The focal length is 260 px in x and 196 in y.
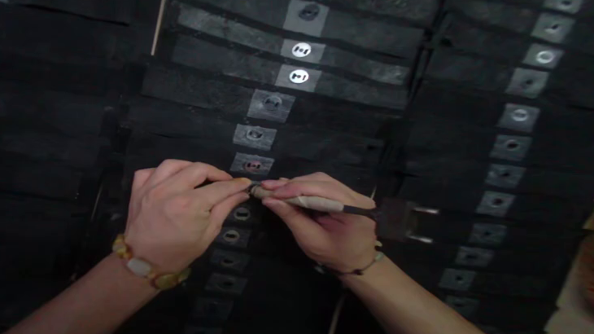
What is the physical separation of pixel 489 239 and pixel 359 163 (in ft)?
0.679

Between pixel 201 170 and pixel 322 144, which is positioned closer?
pixel 201 170

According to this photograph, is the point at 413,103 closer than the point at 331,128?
No

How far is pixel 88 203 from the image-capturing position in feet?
0.639

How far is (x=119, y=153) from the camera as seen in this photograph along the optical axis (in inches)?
7.82

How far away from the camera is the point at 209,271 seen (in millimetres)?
259

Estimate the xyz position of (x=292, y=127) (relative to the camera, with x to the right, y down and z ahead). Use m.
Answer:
(-0.005, -0.053, 0.268)

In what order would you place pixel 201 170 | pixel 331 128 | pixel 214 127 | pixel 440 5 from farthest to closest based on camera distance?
pixel 440 5 > pixel 331 128 > pixel 214 127 > pixel 201 170

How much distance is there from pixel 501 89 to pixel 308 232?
0.985 ft

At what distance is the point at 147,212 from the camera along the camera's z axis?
0.172 m

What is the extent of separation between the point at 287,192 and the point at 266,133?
0.080 metres

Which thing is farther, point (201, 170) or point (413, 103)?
point (413, 103)

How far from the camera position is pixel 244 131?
0.247 m

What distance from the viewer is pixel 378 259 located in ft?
0.874

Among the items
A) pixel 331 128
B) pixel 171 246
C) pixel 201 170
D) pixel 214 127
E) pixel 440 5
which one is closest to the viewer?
pixel 171 246

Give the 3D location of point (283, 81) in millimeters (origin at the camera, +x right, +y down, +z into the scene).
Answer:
(-13, -108, 254)

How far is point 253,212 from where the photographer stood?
0.266 metres

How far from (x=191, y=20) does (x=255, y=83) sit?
93mm

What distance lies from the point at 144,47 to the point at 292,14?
146mm

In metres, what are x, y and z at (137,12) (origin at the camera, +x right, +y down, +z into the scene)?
(-0.132, -0.181, 0.187)

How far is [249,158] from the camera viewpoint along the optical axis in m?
0.253

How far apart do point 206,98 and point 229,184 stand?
108 mm

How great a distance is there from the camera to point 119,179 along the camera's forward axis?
0.202m
